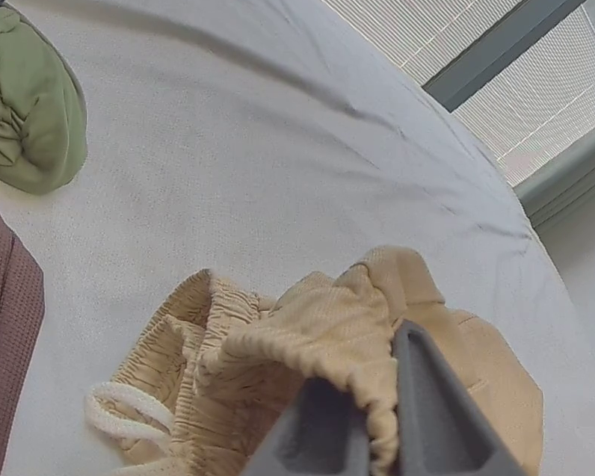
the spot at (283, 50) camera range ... 58.8 centimeters.
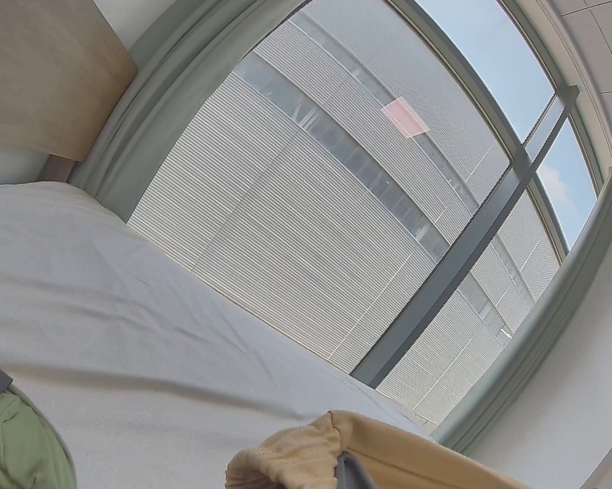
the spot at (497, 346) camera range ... 155.2 centimeters.
